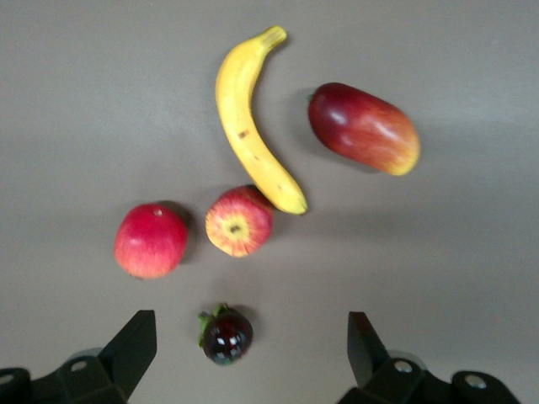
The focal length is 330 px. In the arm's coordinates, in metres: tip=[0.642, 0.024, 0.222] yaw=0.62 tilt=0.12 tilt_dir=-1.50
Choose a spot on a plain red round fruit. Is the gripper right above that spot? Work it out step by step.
Plain red round fruit: pixel (150, 241)
Going straight down, the gripper lands at: (275, 223)
Error right in the image ~ -0.122 m
Error up in the image ~ -0.002 m
Image right, in the arm's axes = (cos(yaw), sin(yaw)) = (cos(0.62), sin(0.62)) = (0.814, 0.581)
Image up, in the arm's axes = (-sin(yaw), cos(yaw)) = (-0.581, 0.814)
Move = error right * image right + error up * image up = -0.122 * (0.814, 0.581) + (-0.002) * (-0.581, 0.814) = (-0.098, -0.073) m
New position = tip + move = (0.642, 0.024) + (-0.098, -0.073) = (0.544, -0.049) m
Length of the move = sqrt((-0.098)**2 + (-0.073)**2) = 0.122 m
Lined up (within 0.02 m)? 0.122 >= 0.02, so no
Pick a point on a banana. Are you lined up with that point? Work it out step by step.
Banana: pixel (253, 126)
Going straight down, the gripper lands at: (275, 223)
Error right in the image ~ -0.017 m
Error up in the image ~ 0.109 m
Image right, in the arm's axes = (cos(yaw), sin(yaw)) = (cos(0.62), sin(0.62)) = (0.814, 0.581)
Image up, in the arm's axes = (-sin(yaw), cos(yaw)) = (-0.581, 0.814)
Move = error right * image right + error up * image up = -0.017 * (0.814, 0.581) + 0.109 * (-0.581, 0.814) = (-0.077, 0.079) m
New position = tip + move = (0.642, 0.024) + (-0.077, 0.079) = (0.565, 0.103) m
Length of the move = sqrt((-0.077)**2 + 0.079**2) = 0.110 m
Lined up (within 0.02 m)? 0.110 >= 0.02, so no
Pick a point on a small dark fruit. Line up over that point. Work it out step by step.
Small dark fruit: pixel (226, 334)
Going straight down, the gripper lands at: (275, 223)
Error right in the image ~ -0.057 m
Error up in the image ~ -0.121 m
Image right, in the arm's axes = (cos(yaw), sin(yaw)) = (cos(0.62), sin(0.62)) = (0.814, 0.581)
Image up, in the arm's axes = (-sin(yaw), cos(yaw)) = (-0.581, 0.814)
Move = error right * image right + error up * image up = -0.057 * (0.814, 0.581) + (-0.121) * (-0.581, 0.814) = (0.024, -0.132) m
New position = tip + move = (0.642, 0.024) + (0.024, -0.132) = (0.666, -0.108) m
Length of the move = sqrt(0.024**2 + (-0.132)**2) = 0.134 m
Already lined up (within 0.02 m)? 0.134 >= 0.02, so no
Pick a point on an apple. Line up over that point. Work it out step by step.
Apple: pixel (240, 220)
Going straight down, the gripper lands at: (275, 223)
Error right in the image ~ -0.030 m
Error up in the image ~ 0.018 m
Image right, in the arm's axes = (cos(yaw), sin(yaw)) = (cos(0.62), sin(0.62)) = (0.814, 0.581)
Image up, in the arm's axes = (-sin(yaw), cos(yaw)) = (-0.581, 0.814)
Move = error right * image right + error up * image up = -0.030 * (0.814, 0.581) + 0.018 * (-0.581, 0.814) = (-0.035, -0.003) m
New position = tip + move = (0.642, 0.024) + (-0.035, -0.003) = (0.607, 0.021) m
Length of the move = sqrt((-0.035)**2 + (-0.003)**2) = 0.035 m
Already lined up (within 0.02 m)? 0.035 >= 0.02, so no
